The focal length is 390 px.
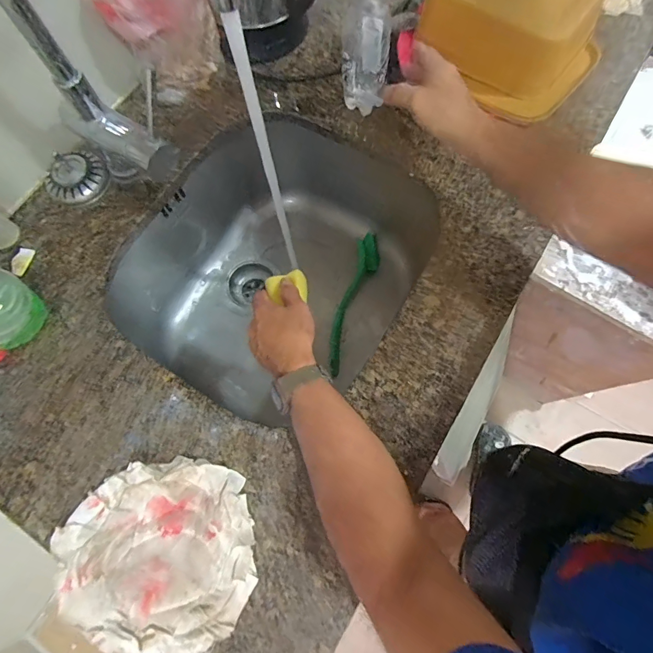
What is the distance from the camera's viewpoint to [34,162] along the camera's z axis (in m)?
0.504

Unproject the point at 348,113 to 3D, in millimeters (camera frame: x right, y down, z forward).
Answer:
(30, -290, 537)

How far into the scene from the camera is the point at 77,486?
406mm

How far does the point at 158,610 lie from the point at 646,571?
377mm

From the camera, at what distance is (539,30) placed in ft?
1.405

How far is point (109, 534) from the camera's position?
37.8cm

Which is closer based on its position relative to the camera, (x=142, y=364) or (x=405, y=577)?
(x=405, y=577)

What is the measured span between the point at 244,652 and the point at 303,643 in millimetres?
54

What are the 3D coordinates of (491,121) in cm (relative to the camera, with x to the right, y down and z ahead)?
(16.3, -20.3, 39.0)

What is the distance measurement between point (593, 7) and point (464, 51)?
0.464 feet

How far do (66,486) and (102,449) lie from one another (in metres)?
0.048

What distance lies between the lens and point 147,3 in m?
0.449

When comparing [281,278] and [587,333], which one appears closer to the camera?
[281,278]

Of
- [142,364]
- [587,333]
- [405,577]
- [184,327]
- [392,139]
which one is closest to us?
[405,577]

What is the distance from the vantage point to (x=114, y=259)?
0.481 meters

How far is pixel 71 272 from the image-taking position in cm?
48.2

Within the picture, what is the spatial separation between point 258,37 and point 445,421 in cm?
56.0

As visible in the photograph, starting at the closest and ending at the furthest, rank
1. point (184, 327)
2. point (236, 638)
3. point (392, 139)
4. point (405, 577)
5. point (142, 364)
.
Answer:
point (405, 577), point (236, 638), point (142, 364), point (392, 139), point (184, 327)

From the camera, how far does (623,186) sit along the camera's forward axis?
0.322 m

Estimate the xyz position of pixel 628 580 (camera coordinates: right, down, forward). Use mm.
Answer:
(180, 152, 235)

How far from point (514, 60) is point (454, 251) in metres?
0.229

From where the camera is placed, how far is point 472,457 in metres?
1.187

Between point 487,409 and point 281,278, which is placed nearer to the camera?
point 281,278
